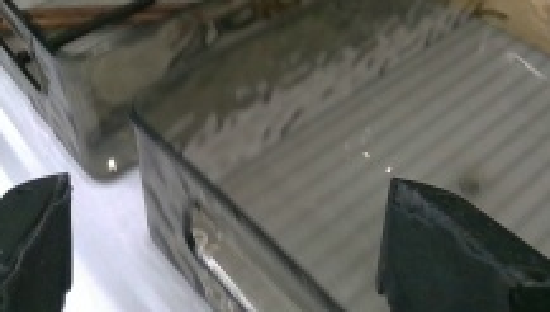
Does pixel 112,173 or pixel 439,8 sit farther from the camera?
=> pixel 439,8
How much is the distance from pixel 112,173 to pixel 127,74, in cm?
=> 5.7
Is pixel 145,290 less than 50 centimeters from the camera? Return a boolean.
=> True
